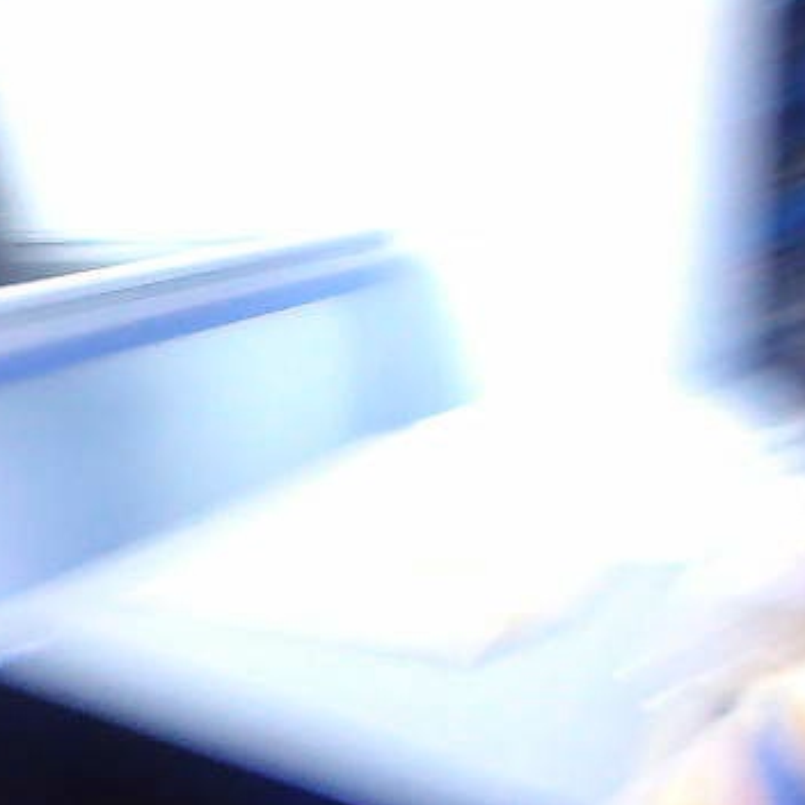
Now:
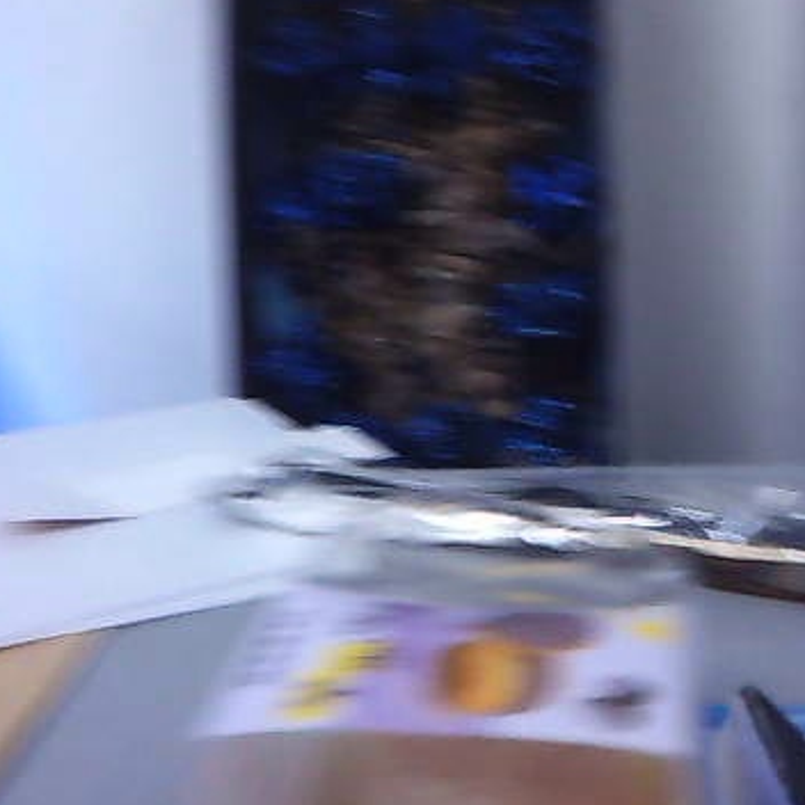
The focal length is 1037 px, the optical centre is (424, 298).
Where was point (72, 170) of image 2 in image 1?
[532, 198]
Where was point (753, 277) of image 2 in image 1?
out of view
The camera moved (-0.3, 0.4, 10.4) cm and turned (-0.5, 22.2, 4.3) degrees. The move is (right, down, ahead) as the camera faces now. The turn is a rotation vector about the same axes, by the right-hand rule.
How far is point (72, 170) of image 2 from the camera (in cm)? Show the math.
In image 1: (532, 198)
Lens distortion: small
With the camera's turn undone = (532, 198) rotated by (0.5, -22.2, -4.3) degrees = (113, 192)
Shift in x = 113 - 72 = 41 px
Pixels from centre = 113 - 424 = -311 px
Depth = (focal length · move right - pixels from centre · move ahead) / shift = (1037 · (-0.3) - (-311) · 10.4) / 41 = (-311.1 - (-3234.4)) / 41 = 2923.3 / 41 = 71.3 cm
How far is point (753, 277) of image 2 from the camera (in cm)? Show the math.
In image 1: out of view, so can't triangulate
Depth by eye ≈ 66.6 cm
